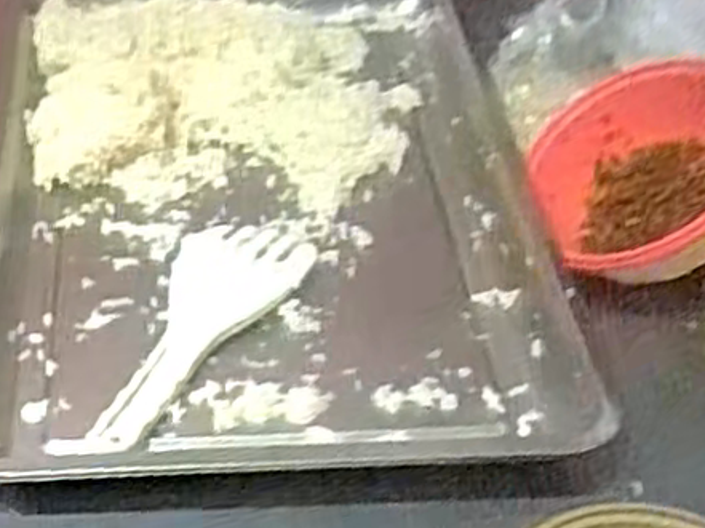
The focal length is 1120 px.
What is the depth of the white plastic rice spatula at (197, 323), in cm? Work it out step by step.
Edge pixels: (46, 453), (281, 225)
True size ≈ 21.5 cm
Apparent size = √((281 - 46)² + (453 - 225)²) = 327 px
Depth = focal length × true size / apparent size = 1120 × 21.5 / 327 = 73.6 cm
